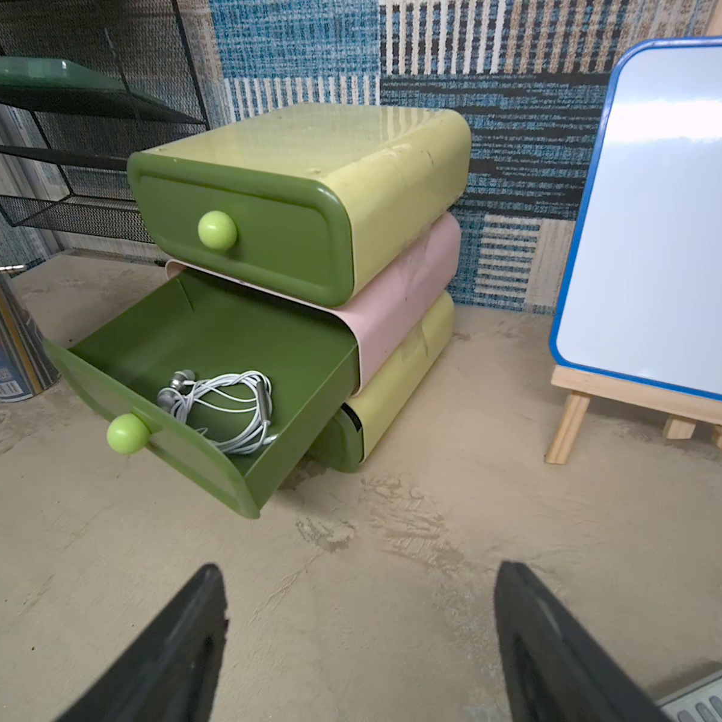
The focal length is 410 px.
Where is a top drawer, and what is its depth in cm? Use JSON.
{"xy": [327, 184], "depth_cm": 22.1}
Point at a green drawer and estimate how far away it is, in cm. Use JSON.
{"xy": [206, 324], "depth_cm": 38.6}
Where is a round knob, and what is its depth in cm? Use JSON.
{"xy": [214, 229], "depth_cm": 26.3}
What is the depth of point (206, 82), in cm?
55.4
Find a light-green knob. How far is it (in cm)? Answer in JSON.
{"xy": [130, 434], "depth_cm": 24.9}
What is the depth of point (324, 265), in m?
0.245
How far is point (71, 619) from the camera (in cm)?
27.5
